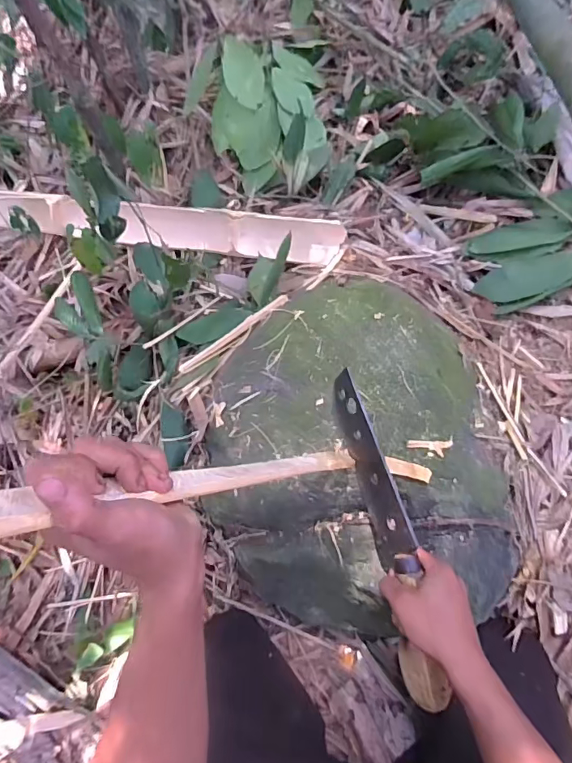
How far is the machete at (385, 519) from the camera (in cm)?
54.5
